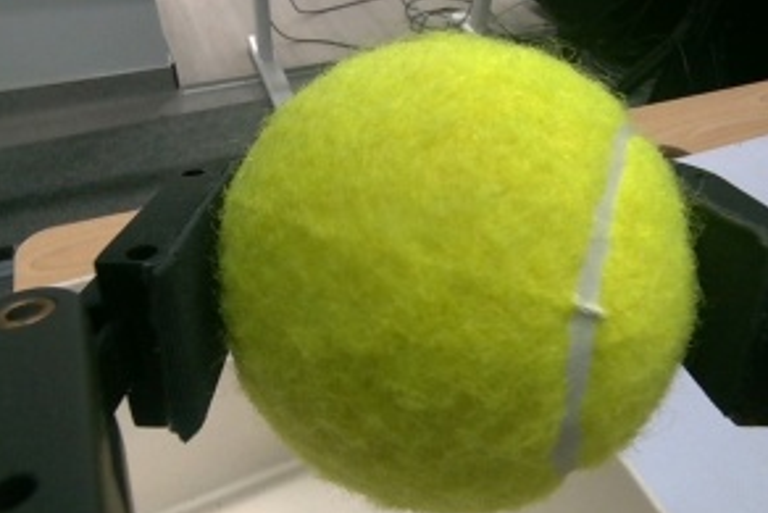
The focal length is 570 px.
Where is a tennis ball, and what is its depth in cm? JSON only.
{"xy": [453, 267], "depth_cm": 5.0}
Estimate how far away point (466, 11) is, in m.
2.212
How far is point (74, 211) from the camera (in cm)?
130.2
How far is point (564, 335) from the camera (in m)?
0.051
